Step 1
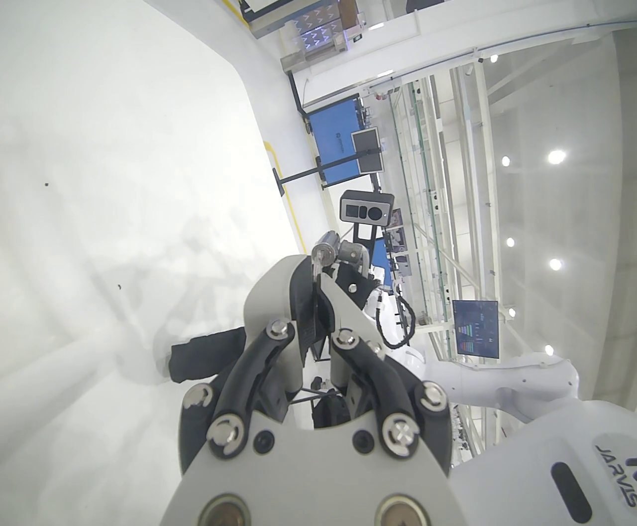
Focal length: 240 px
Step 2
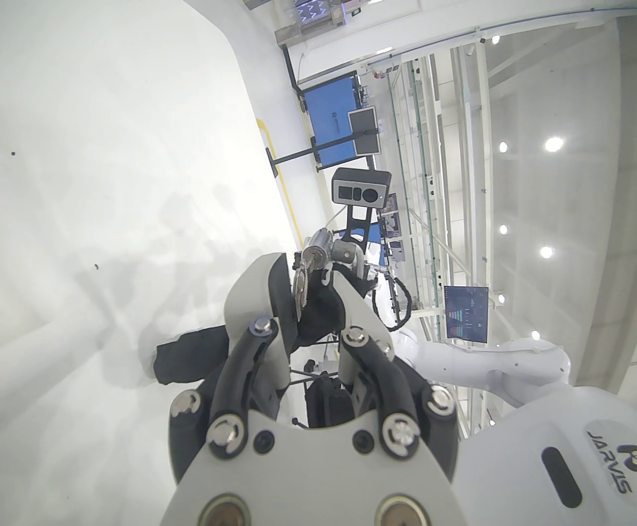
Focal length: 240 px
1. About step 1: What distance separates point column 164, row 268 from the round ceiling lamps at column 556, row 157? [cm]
roughly 535.7 centimeters
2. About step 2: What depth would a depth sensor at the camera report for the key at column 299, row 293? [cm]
12.8 centimeters.
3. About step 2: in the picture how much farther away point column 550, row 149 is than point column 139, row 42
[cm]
By about 315.9 centimeters.
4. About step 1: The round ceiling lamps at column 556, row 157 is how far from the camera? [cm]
339.8 centimeters or so.
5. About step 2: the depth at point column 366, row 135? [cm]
Depth: 227.0 centimeters.
